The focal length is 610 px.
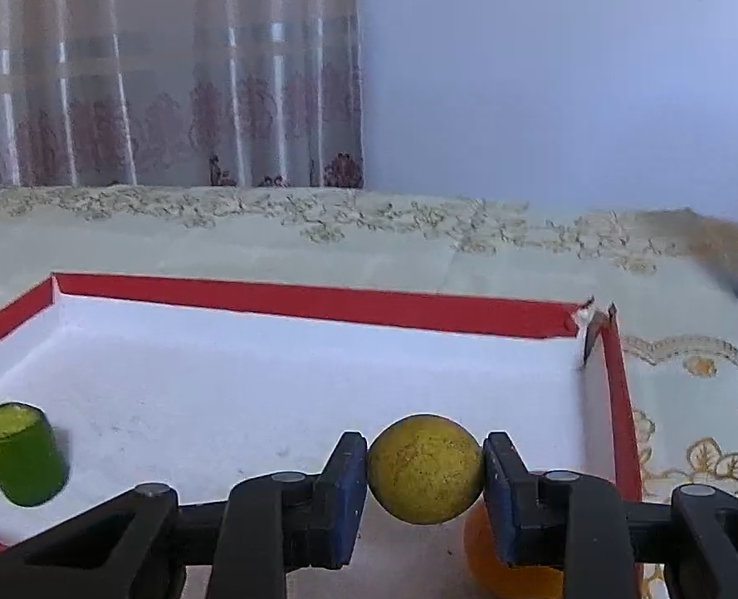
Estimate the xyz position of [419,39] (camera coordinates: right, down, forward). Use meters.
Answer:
(0.092, -0.509, 1.143)

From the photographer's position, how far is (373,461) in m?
0.134

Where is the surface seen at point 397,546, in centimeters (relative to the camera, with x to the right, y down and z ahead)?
(0.9, 8.7, 20.7)

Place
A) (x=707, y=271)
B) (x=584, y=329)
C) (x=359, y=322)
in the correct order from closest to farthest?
(x=584, y=329)
(x=359, y=322)
(x=707, y=271)

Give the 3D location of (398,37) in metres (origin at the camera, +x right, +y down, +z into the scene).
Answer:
(0.051, -0.526, 1.175)

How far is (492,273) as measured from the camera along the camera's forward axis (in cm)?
42.0

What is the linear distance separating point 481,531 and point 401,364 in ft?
0.447

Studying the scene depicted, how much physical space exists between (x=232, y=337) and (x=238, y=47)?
95.6cm

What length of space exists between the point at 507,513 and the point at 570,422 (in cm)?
17.5

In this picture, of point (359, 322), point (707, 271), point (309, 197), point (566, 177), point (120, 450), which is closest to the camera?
point (120, 450)

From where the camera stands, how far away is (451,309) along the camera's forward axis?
0.996ft

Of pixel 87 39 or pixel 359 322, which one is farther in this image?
pixel 87 39

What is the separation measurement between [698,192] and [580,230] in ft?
1.806

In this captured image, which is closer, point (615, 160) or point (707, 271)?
point (707, 271)

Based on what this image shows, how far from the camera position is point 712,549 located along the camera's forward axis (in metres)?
0.066

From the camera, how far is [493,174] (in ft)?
3.763

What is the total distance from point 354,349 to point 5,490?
0.182 metres

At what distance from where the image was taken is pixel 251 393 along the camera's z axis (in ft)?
0.961

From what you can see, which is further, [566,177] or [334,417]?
[566,177]

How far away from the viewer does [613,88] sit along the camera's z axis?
36.61 inches

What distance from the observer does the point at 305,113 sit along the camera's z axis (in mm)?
1274

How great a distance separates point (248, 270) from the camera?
44.0 cm

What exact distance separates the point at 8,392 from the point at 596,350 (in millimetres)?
305
